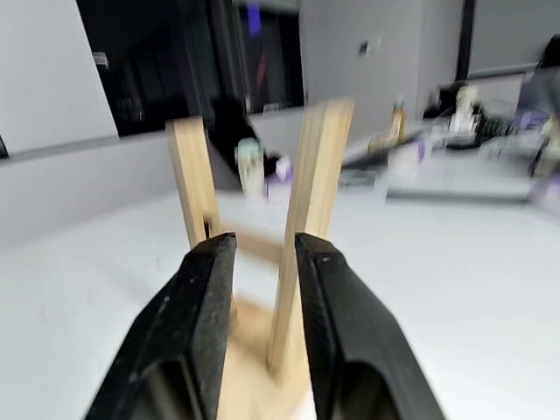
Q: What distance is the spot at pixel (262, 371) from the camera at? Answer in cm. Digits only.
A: 23.7
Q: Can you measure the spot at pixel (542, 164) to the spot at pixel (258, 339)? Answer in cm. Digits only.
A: 84.6
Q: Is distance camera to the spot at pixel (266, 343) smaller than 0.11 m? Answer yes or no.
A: No.
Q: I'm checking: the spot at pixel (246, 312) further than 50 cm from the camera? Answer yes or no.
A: No.
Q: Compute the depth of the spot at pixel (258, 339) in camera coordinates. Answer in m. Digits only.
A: 0.272
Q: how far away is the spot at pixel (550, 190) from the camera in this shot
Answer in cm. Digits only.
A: 43.6
